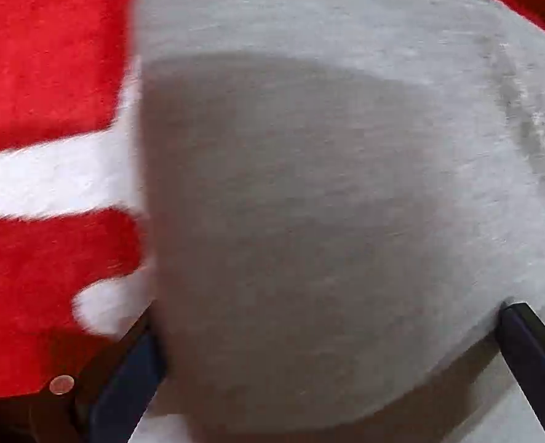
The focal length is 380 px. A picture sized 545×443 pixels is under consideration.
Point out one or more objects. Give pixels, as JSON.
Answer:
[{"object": "small grey garment", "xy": [335, 175]}]

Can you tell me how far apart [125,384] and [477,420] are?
0.123m

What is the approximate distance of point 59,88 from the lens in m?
0.126

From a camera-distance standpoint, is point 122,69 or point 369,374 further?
point 122,69

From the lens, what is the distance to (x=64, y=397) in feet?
0.257

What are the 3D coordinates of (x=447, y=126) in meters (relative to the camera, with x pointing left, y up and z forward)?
(-0.061, 0.033, 0.122)

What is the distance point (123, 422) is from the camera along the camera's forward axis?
88mm

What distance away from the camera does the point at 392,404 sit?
0.358ft

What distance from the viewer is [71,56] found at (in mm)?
126

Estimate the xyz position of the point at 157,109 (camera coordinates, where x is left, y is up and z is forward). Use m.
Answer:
(0.037, 0.034, 0.113)

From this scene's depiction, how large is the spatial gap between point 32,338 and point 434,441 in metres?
0.154

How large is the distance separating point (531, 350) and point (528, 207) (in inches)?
2.45

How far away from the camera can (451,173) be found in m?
0.121

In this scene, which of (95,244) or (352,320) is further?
(95,244)

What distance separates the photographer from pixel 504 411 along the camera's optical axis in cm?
12.1

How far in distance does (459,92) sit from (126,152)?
125 mm

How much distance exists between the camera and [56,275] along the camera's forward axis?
0.126 meters
